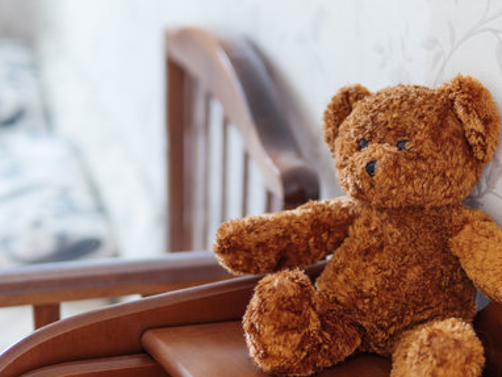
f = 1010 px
Q1. If you stretched a string from the teddy bear's ear seen at x=475, y=114 straight to the teddy bear's foot seen at x=295, y=327, how long would it be? I need it in centimeters.
A1. 21.8

Q2. If you stretched a string from the spot at x=372, y=360 straight to the teddy bear's head seen at x=411, y=142, how long would it be? I need it in centimeters.
A2. 18.9

Q3. If you stretched a string from the teddy bear's arm seen at x=284, y=237 straight to the brown teddy bear seen at x=393, y=251, how long would it be? I need it in centimeters.
A3. 9.3

Q4. If you stretched a string from the spot at x=375, y=49 straight to the spot at x=208, y=359, how long would it be? I need it in centimeters.
A4. 37.1

Q5. Let me know the depth of the teddy bear's ear seen at x=475, y=114. I need it in centimeters.
A5. 79.1

Q6. Tell me the distance from the camera to the teddy bear's foot seen at x=295, y=327. I need it in centimeters.
A6. 77.7

